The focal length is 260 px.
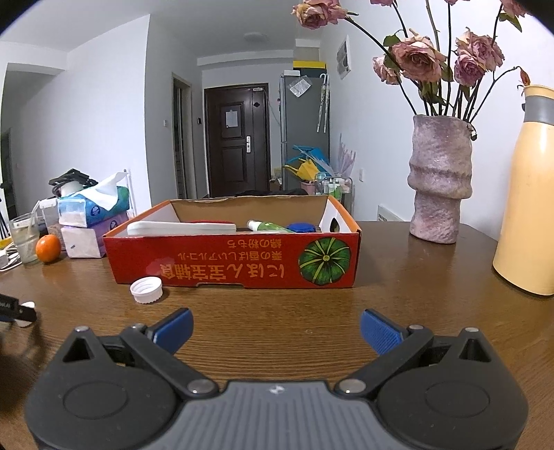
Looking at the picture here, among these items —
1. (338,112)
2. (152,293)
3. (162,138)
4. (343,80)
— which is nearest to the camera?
(152,293)

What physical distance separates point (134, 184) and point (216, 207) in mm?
2507

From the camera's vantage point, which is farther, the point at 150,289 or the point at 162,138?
the point at 162,138

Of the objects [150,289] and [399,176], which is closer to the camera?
[150,289]

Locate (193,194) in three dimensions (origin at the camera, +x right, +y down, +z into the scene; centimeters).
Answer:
(-133.1, -87.5, 383.1)

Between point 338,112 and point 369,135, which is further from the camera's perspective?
point 338,112

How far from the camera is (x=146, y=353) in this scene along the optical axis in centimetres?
6.7

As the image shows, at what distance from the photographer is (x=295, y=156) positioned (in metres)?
2.75

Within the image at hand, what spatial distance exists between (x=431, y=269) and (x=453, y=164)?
0.641ft

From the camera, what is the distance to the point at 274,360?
0.20 m

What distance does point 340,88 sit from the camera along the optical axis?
2.02 meters

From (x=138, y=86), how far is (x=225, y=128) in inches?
90.93

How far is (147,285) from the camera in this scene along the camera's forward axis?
28.1 cm

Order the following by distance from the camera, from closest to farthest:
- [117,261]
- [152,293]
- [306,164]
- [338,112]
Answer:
[152,293], [117,261], [338,112], [306,164]

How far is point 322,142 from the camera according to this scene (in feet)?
9.07

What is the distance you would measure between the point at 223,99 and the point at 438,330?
15.906 feet

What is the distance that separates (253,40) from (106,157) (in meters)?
2.78

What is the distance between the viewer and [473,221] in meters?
0.61

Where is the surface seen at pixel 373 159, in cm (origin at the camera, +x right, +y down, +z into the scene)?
(59.3, -56.3, 146.6)

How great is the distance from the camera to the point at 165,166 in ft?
9.45

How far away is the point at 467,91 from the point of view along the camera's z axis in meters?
0.28

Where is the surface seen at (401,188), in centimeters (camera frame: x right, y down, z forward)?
(59.2, -29.8, 112.2)

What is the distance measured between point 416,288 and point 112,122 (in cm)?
308.1
